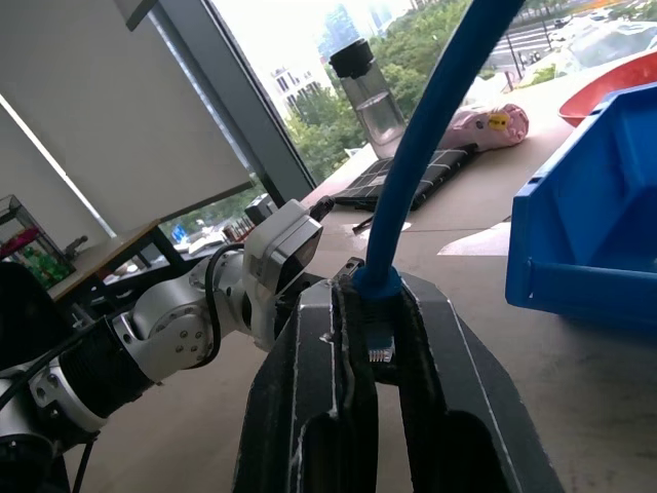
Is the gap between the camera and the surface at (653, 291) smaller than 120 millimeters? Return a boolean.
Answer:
False
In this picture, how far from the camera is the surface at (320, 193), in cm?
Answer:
76.2 centimeters
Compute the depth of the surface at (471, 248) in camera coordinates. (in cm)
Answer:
36.0 centimeters
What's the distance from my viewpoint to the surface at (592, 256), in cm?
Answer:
26.7 centimeters
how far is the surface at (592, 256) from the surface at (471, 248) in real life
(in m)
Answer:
0.104 meters
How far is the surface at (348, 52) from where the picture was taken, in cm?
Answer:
62.4 centimeters
